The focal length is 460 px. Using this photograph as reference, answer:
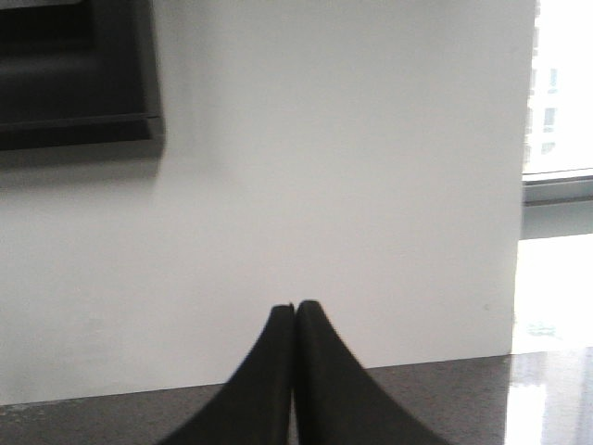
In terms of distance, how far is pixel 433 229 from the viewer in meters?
0.52

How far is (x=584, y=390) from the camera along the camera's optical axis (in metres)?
0.51

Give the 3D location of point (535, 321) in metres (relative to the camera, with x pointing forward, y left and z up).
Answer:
(0.637, -0.334, -0.151)

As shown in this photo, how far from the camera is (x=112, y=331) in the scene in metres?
0.54

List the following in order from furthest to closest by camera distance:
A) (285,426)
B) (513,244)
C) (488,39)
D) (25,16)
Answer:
(513,244)
(488,39)
(25,16)
(285,426)

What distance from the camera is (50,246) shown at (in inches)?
20.02

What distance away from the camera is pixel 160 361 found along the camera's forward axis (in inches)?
21.68

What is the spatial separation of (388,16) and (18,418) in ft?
1.97

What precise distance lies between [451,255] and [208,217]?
0.928 ft

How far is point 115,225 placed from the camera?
1.661 ft

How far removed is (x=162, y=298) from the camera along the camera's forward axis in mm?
531

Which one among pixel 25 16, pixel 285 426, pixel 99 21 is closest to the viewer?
pixel 285 426

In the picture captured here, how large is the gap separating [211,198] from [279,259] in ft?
0.34

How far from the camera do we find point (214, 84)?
47.4 centimetres

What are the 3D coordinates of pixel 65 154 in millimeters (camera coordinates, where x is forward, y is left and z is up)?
(484, 240, 60)

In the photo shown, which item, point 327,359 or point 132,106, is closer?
point 327,359

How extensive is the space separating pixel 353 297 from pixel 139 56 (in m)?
0.34

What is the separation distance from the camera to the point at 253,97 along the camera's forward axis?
48.0 centimetres

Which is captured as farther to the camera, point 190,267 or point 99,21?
point 190,267

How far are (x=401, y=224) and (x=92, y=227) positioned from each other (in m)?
0.34

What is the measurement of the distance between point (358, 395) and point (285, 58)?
1.457 feet

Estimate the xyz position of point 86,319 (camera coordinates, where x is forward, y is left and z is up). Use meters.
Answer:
(0.532, 0.239, -0.124)

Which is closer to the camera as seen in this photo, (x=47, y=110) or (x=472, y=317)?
(x=47, y=110)
